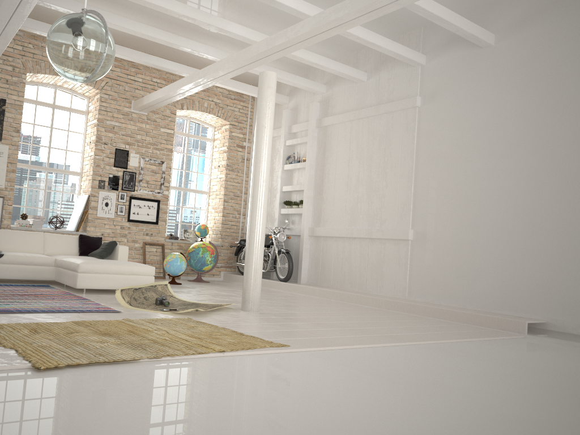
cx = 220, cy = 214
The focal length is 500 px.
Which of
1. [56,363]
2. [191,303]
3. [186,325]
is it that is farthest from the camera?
[191,303]

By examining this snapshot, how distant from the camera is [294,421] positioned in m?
2.45

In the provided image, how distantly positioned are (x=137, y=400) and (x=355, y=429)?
3.55 ft

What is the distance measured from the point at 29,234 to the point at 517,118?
757 centimetres

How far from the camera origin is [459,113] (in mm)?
7864

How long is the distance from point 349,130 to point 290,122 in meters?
1.80

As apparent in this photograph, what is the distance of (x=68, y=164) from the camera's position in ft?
34.7

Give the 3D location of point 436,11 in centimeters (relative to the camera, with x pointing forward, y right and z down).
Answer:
(673, 289, -272)

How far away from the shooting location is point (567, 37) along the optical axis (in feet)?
21.9

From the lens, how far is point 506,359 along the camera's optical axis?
4603mm

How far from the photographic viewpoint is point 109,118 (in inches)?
407

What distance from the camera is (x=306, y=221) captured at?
1028 cm

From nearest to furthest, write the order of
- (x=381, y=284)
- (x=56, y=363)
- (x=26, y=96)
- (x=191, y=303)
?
(x=56, y=363)
(x=191, y=303)
(x=381, y=284)
(x=26, y=96)

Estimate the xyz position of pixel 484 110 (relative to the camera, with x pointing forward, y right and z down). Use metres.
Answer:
(7.54, 3.94, -1.56)

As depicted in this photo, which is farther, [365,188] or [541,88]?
[365,188]

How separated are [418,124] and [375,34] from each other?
1717 mm

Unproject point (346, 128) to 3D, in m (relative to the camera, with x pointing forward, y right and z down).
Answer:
(9.79, 2.45, -1.67)

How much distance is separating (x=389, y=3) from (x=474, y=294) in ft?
14.4

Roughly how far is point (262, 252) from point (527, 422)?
12.9ft

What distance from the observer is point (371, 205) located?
29.8 feet

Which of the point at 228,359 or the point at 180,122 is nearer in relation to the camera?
the point at 228,359

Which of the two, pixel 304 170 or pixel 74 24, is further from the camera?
pixel 304 170

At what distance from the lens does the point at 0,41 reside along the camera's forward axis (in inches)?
289
